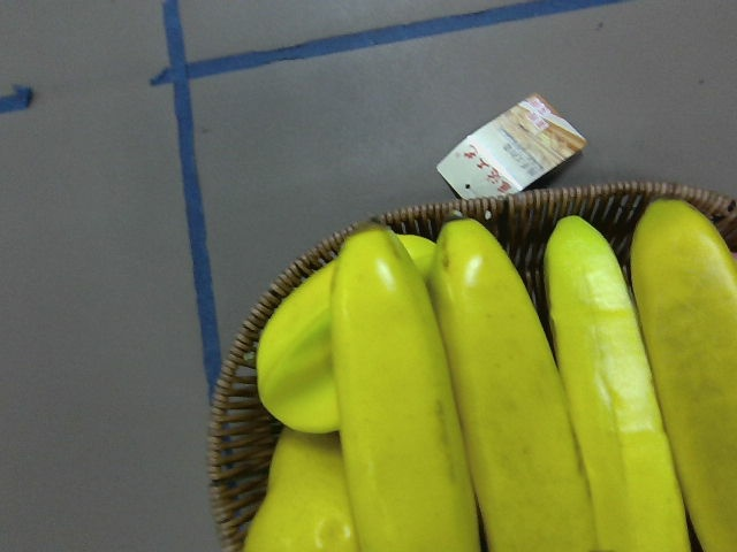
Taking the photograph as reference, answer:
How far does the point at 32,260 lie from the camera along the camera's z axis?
0.30 metres

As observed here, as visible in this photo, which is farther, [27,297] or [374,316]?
[27,297]

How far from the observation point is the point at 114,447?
0.949 feet

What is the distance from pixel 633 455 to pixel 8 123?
1.178ft

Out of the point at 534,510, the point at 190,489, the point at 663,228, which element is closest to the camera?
the point at 534,510

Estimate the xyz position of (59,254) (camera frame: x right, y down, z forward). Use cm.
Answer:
(-17.5, -1.1, 30.0)

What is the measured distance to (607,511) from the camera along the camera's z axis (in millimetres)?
184

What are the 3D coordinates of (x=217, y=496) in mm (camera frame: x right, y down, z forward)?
(-70, 101, 242)

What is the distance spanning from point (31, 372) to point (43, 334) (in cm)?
2.2

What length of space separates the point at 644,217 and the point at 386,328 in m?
0.12

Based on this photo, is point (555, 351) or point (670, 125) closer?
point (555, 351)

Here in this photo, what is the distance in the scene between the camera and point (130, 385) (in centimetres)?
29.2

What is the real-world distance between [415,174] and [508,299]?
134mm

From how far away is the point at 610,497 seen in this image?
184 millimetres

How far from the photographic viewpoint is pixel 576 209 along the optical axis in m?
0.25

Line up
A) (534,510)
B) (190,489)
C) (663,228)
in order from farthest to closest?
(190,489) → (663,228) → (534,510)

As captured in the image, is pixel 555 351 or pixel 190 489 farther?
pixel 190 489

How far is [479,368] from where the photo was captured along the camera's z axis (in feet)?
0.58

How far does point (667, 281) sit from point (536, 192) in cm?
7.4

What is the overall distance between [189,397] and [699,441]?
0.24m

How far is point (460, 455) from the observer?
17.3 cm

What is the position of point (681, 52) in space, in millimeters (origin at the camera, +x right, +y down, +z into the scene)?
(175, -125, 299)

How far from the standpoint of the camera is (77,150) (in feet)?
1.00
